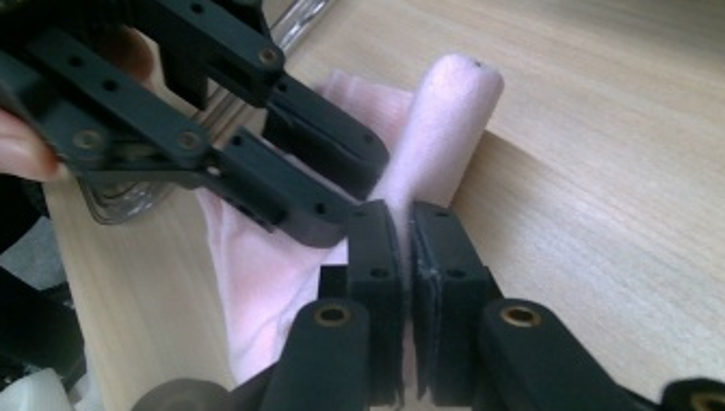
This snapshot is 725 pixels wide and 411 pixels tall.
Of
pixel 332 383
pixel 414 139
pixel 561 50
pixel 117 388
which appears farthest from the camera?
pixel 117 388

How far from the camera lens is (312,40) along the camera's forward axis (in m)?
0.204

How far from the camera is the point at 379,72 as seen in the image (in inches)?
6.88

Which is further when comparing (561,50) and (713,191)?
(561,50)

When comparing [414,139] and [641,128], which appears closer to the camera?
[414,139]

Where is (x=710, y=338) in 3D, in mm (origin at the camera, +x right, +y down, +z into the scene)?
(70, 27, 95)

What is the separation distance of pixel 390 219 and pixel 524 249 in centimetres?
4.6

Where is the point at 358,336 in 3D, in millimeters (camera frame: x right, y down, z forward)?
(-1, 17, 61)

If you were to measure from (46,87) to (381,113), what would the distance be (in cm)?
8.5

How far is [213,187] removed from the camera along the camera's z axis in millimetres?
124

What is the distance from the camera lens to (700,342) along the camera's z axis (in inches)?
3.75

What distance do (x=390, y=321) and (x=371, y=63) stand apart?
0.129m

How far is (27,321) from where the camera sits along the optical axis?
1.346ft

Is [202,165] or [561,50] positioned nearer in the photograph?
[202,165]

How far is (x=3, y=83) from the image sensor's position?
0.102 metres

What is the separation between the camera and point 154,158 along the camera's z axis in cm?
11.6

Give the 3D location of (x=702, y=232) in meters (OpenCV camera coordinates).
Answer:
(0.075, 0.006, 0.103)

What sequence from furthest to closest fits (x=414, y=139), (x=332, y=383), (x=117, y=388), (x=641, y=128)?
(x=117, y=388) → (x=641, y=128) → (x=414, y=139) → (x=332, y=383)

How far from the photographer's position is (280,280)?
0.127m

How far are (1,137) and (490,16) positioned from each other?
14.7 cm

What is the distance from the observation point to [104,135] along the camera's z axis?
10.9 cm

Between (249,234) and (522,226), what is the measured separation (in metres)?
0.077

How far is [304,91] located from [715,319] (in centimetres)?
11.3
